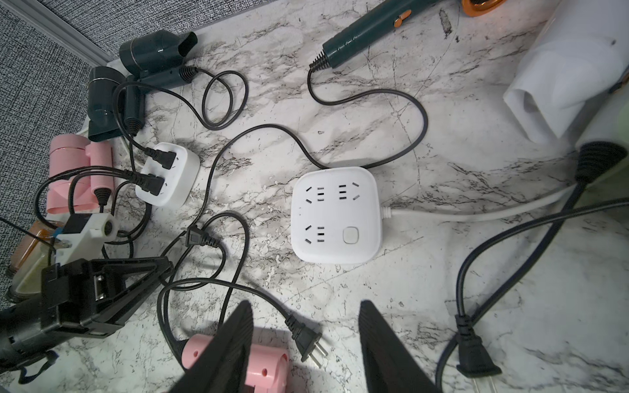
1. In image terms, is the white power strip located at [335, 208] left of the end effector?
no
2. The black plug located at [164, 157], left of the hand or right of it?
I'd say left.
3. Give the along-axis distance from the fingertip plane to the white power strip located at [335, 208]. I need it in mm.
147 mm ahead.
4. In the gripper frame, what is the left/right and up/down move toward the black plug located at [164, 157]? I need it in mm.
Go 231 mm left and 27 mm down.
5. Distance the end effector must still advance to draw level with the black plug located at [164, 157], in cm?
Around 27.6 cm forward.
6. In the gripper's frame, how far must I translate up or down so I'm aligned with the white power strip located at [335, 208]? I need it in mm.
It's 36 mm down in the gripper's frame.
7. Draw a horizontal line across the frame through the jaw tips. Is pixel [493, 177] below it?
No.
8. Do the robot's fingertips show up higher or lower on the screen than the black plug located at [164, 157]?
The robot's fingertips are lower in the 2D image.
